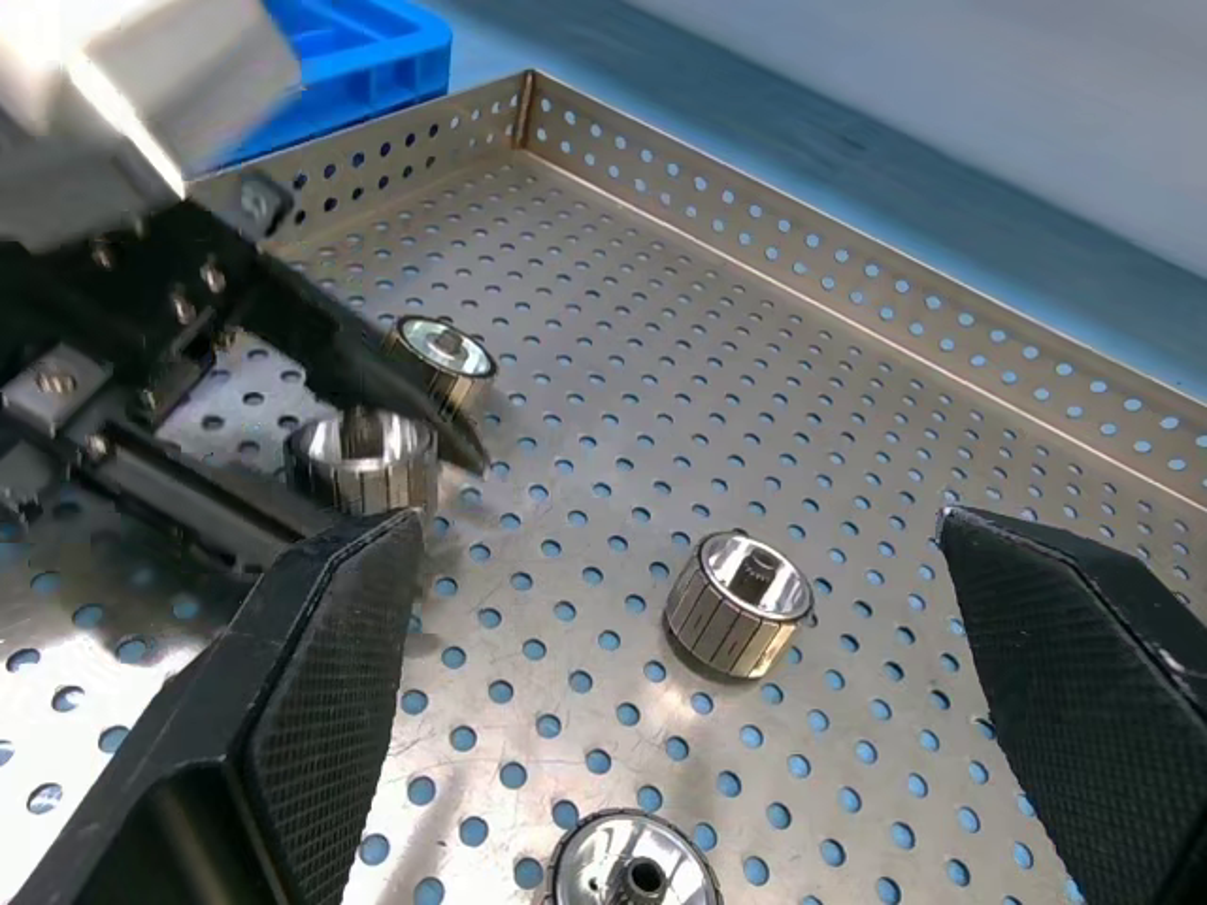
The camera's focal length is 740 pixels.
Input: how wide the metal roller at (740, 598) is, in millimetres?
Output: 32 mm or so.
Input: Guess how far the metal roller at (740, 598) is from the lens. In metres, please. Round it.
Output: That's 0.19 m.
